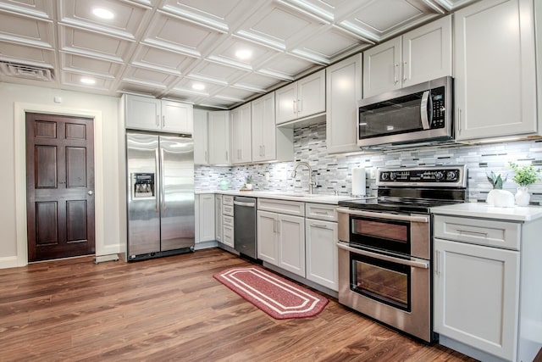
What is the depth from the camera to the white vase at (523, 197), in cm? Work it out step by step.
Edges: (522, 186), (523, 206)
Real span across the view ≈ 13.7 cm
Span in the image = √((523 - 522)² + (206 - 186)²) = 20 px
Focal length ≈ 300 px
Depth = focal length · real span / span in the image = 300 · 13.7 / 20 = 205.5 cm
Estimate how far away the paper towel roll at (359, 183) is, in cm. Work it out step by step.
Edges: (358, 167), (358, 196)
Real span across the view ≈ 30.3 cm
Span in the image = 196 - 167 = 29 px
Depth = focal length · real span / span in the image = 300 · 30.3 / 29 = 313.4 cm
